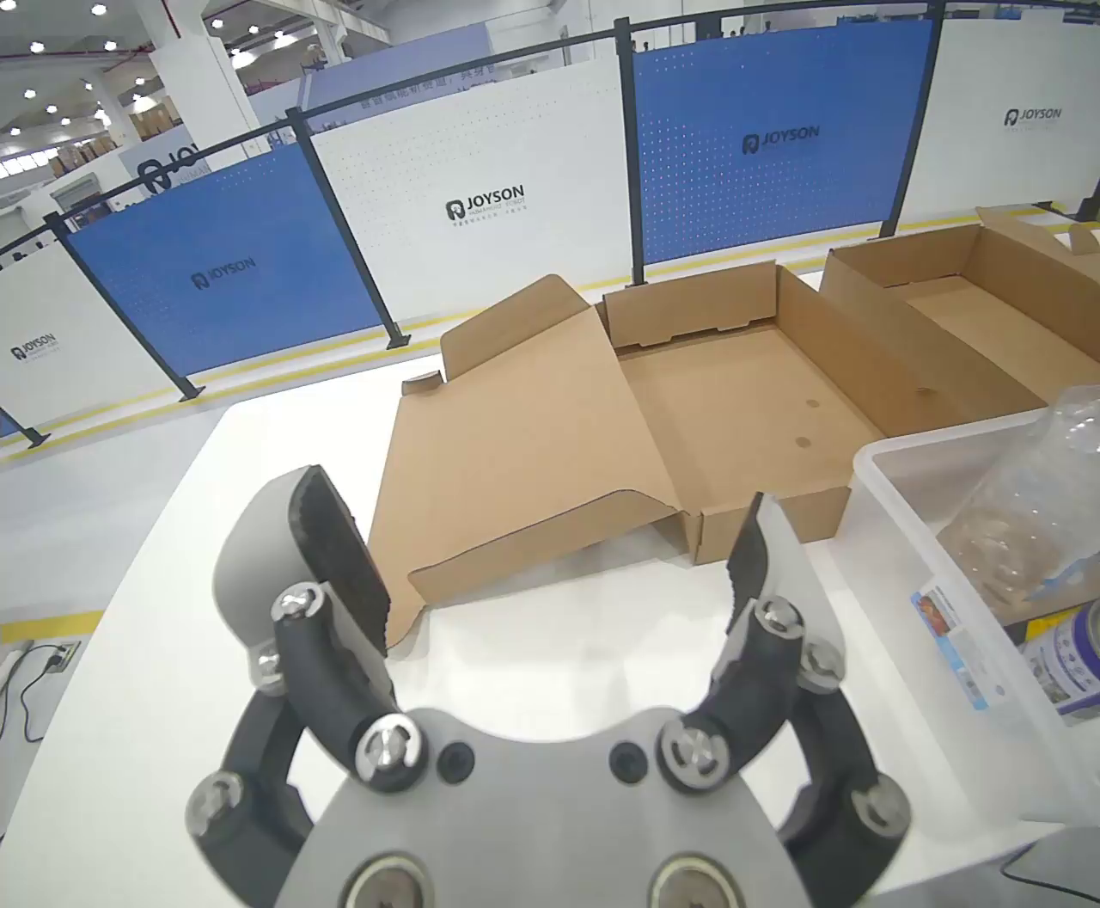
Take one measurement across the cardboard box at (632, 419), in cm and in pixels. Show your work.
Real size ≈ 55.5 cm
Edges: (382, 481), (958, 340)
Size in pixels = √((958 − 382)² + (481 − 340)²) = 593 px
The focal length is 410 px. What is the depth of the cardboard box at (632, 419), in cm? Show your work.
Distance from the camera = focal length × real size / size in pixels = 410 × 55.5 / 593 = 38.4 cm
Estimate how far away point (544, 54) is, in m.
1.73
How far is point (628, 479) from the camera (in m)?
0.30
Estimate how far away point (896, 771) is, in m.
0.20
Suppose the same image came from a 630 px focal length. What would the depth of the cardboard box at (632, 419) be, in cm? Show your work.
Distance from the camera = focal length × real size / size in pixels = 630 × 55.5 / 593 = 59.0 cm
